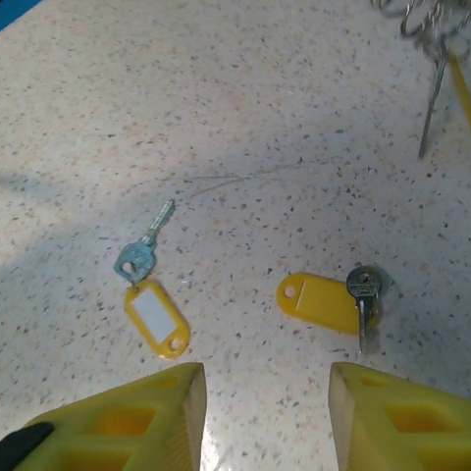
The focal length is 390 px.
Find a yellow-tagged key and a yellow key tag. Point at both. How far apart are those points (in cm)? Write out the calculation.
Yellow-tagged key: at (317, 299), depth ≈ 18.4 cm
Yellow key tag: at (165, 329), depth ≈ 20.1 cm
Gap in the image plane ≈ 7.9 cm
Depth gap = 20.1 − 18.4 = 1.7 cm
Distance = √(gap in the image plane² + depth gap²) = √(7.9² + 1.7²) = 8.1 cm
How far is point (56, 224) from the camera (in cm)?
25.2
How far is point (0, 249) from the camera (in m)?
0.26
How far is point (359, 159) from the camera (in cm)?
20.4
